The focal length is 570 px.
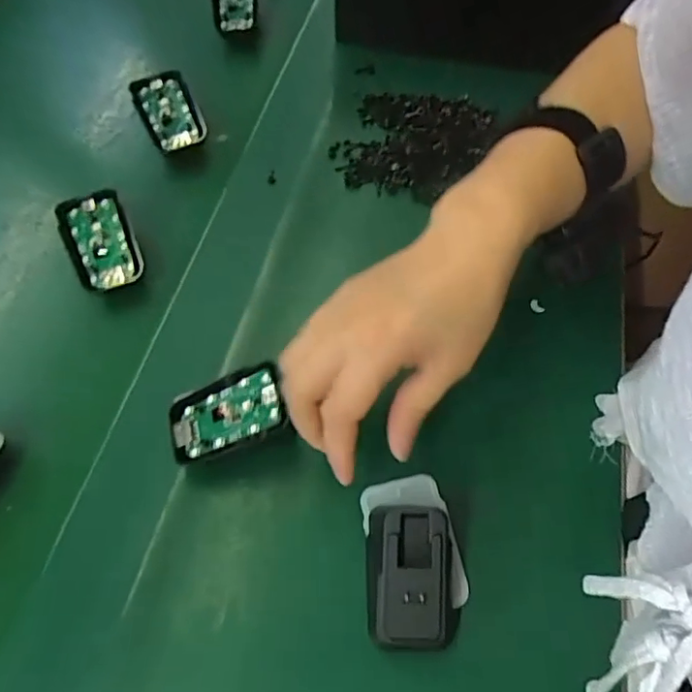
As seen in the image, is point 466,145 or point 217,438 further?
point 466,145

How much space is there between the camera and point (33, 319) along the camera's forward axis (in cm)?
38.9

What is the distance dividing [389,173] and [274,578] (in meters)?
0.295

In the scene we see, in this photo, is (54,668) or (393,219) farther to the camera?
(393,219)

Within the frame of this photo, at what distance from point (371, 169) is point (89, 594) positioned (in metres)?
0.339

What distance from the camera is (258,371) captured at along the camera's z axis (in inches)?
12.63

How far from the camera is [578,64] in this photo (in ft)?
1.076

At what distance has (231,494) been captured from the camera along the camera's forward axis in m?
0.328

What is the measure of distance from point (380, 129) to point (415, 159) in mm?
53

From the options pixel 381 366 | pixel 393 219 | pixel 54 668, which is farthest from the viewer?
pixel 393 219

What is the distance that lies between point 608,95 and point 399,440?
227 mm

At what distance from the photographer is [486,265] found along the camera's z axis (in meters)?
0.268

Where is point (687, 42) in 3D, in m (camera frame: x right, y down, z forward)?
(0.165, -0.147, 0.270)

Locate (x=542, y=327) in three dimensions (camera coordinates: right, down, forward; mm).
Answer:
(132, -13, 382)

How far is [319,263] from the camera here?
15.90 inches

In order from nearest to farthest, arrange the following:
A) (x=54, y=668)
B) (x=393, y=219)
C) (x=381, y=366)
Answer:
(x=381, y=366), (x=54, y=668), (x=393, y=219)

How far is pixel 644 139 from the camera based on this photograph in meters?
0.323

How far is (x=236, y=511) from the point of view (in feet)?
1.068

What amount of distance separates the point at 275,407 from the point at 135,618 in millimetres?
131

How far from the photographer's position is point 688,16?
0.891 ft

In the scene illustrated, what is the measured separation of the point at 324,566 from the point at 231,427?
94 mm

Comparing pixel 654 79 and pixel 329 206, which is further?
pixel 329 206

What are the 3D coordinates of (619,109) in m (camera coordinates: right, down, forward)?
(0.156, -0.135, 0.321)
